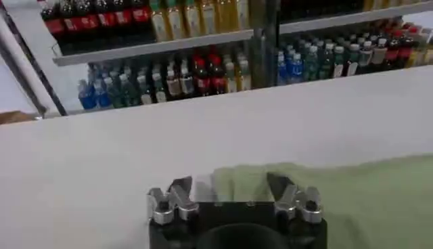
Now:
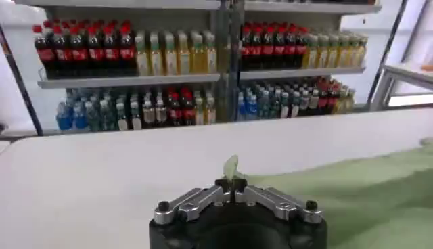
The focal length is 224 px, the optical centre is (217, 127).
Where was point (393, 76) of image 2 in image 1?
out of view
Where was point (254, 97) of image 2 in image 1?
[298, 55]
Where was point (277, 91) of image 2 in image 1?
[328, 46]
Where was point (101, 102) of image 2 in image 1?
[121, 76]
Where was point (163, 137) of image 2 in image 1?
[168, 116]
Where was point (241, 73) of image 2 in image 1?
[281, 26]
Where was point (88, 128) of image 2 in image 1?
[112, 106]
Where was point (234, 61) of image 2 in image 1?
[271, 11]
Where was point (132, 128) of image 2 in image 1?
[156, 102]
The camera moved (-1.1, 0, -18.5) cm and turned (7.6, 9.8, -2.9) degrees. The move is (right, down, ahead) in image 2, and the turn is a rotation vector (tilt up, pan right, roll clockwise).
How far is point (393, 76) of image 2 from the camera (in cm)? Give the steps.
In image 1: out of view, so can't triangulate
Estimated depth ≈ 127.1 cm
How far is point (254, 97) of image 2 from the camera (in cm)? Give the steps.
In image 1: (298, 55)
Lens distortion: small
Without the rotation = (298, 55) rotated by (-7.6, -9.8, 2.9) degrees = (258, 92)
Shift in y = 92 - 97 = -5 px, too small to triangulate
Estimated depth ≈ 136.9 cm
